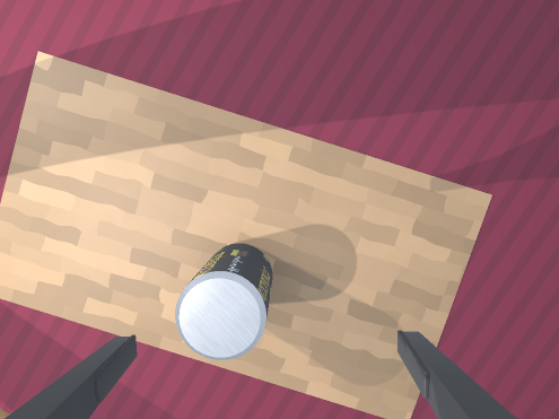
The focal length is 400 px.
Query: In this picture, how far from the camera is the spot at pixel (15, 36)?
Result: Approximately 391 mm.
Query: If you measured from the camera, would the spot at pixel (323, 77) or the can at pixel (226, 303) be closer?
Result: The can at pixel (226, 303).
Query: How far does the camera sit from the spot at pixel (86, 84)?
Result: Approximately 392 mm.
